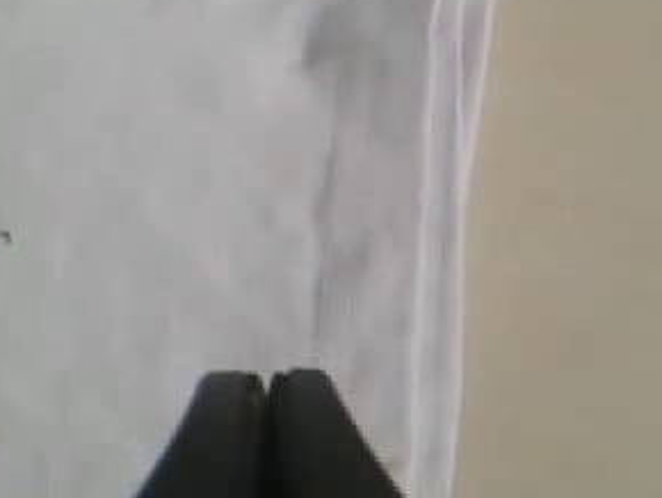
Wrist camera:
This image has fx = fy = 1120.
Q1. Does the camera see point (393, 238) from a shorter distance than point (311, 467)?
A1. No

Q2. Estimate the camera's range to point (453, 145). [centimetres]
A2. 24.4 cm

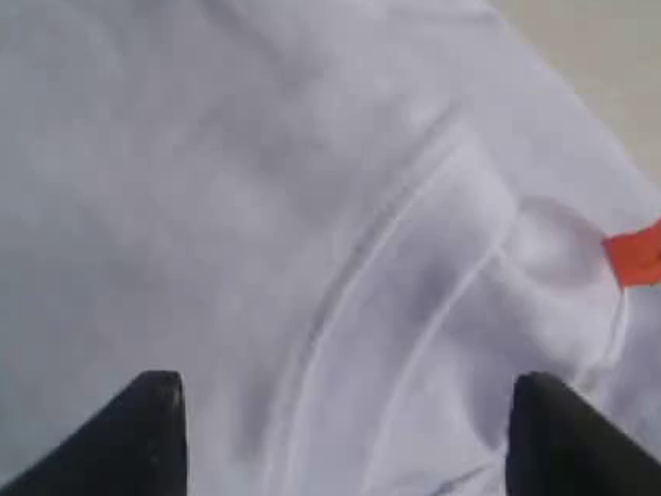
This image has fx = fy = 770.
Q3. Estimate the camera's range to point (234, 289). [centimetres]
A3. 21.1 cm

